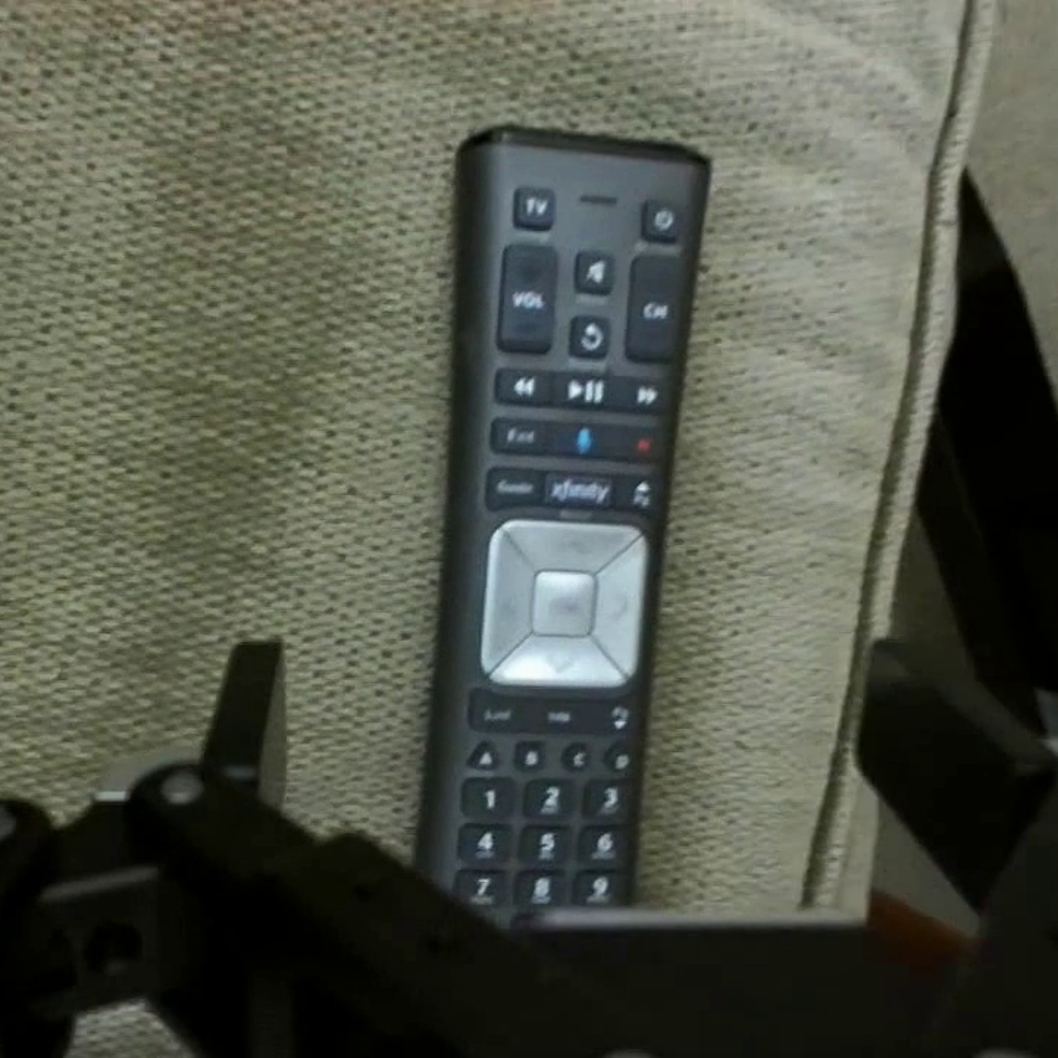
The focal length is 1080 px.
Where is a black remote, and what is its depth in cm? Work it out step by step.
Pixel: (581, 203)
Edge pixels: (449, 517), (662, 540)
Apparent size = √((662 − 449)² + (540 − 517)²) = 214 px
True size ≈ 4.4 cm
Depth = focal length × true size / apparent size = 1080 × 4.4 / 214 = 22.2 cm
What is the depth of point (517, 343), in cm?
21.2
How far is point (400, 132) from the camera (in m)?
0.228
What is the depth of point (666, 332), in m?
0.217
